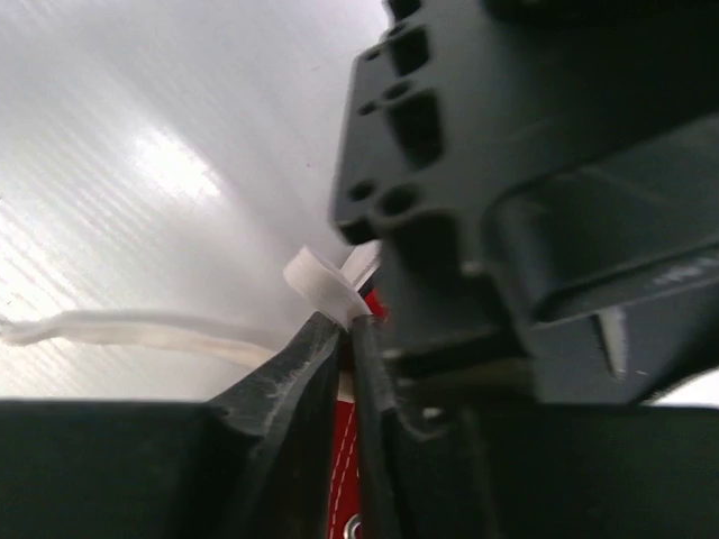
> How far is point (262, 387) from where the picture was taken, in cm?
8.9 centimetres
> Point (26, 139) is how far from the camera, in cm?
14.2 centimetres
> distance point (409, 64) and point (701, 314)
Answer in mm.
62 millimetres
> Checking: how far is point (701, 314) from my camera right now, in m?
0.079 metres
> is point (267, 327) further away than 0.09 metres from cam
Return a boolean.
true
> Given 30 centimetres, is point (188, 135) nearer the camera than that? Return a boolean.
true
